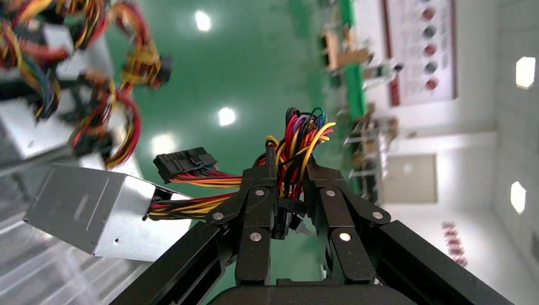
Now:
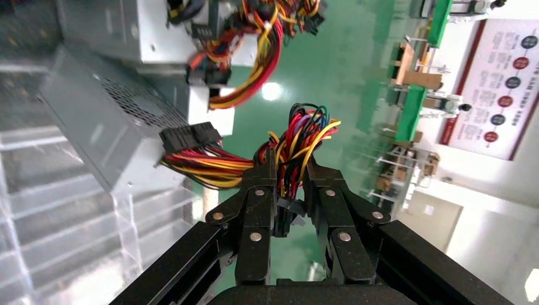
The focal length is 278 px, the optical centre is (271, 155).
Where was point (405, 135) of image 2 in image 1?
[358, 111]
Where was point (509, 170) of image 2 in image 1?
[459, 107]
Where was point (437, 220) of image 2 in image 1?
[419, 174]
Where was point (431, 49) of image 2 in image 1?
[352, 27]
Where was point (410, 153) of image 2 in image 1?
[370, 125]
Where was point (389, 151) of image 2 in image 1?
[351, 130]
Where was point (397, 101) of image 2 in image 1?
[339, 83]
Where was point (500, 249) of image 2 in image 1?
[480, 178]
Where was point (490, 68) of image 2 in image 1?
[406, 27]
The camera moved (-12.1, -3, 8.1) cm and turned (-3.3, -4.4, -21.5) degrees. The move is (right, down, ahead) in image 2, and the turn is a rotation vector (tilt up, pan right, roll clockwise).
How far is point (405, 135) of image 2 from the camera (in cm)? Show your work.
Same point in image 1: (358, 111)
Lens distortion: small
With the camera's turn undone = (358, 111) rotated by (3.3, 4.4, 21.5) degrees = (396, 134)
Parallax in x = 396 − 405 = -9 px, too small to triangulate
Estimated depth ≈ 516.5 cm
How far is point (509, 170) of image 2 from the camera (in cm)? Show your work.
Same point in image 1: (459, 107)
Lens distortion: small
With the camera's turn undone = (459, 107) rotated by (3.3, 4.4, 21.5) degrees = (500, 169)
Parallax in x = 500 − 509 = -9 px, too small to triangulate
Estimated depth ≈ 526.9 cm
